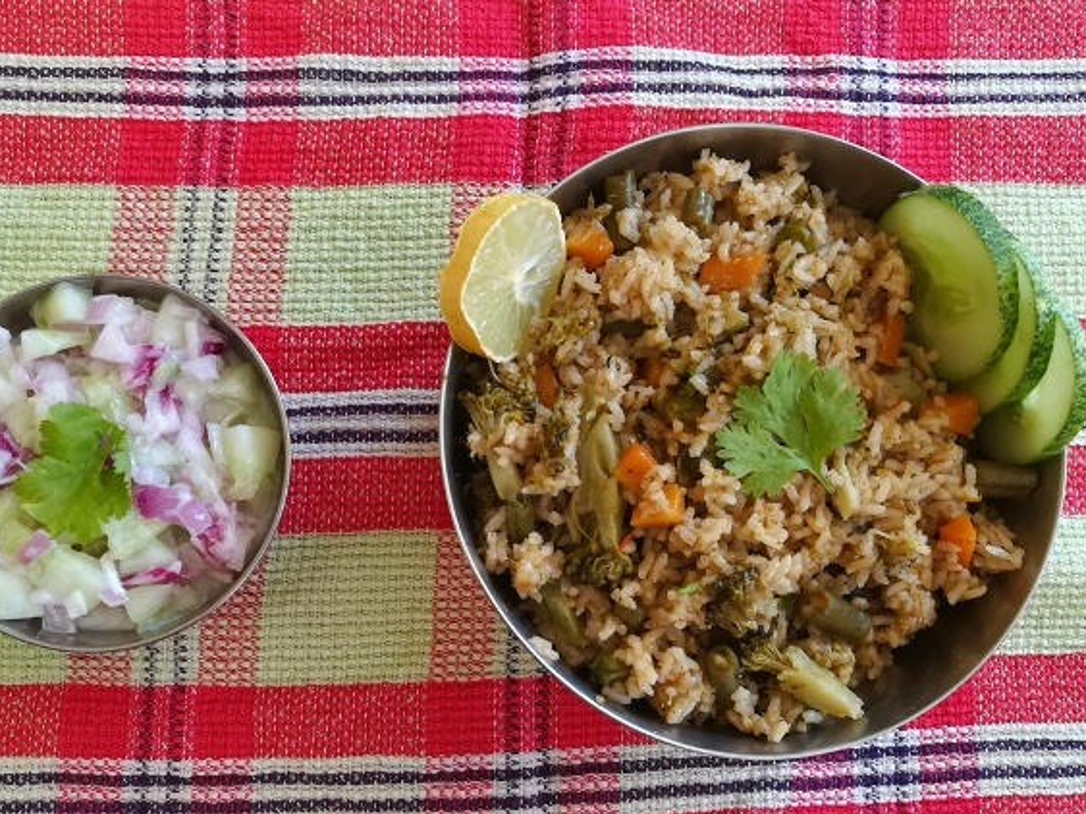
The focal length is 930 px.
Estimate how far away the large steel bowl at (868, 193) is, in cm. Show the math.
Edges: (753, 124), (753, 761)
Actual size ≈ 21.0 cm
Size in the image = 761 - 124 = 637 px
Distance = focal length · actual size / size in the image = 930 · 21.0 / 637 = 30.7 cm
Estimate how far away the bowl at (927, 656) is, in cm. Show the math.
Edges: (753, 124), (753, 761)
Actual size ≈ 21.0 cm
Size in the image = 761 - 124 = 637 px
Distance = focal length · actual size / size in the image = 930 · 21.0 / 637 = 30.7 cm
